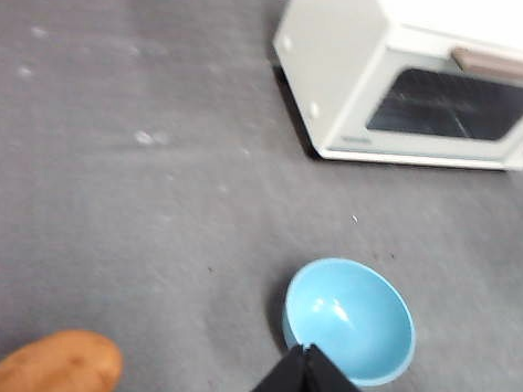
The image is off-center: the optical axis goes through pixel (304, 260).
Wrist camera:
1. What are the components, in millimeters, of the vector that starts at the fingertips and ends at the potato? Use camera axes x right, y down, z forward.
(-153, 44, 191)
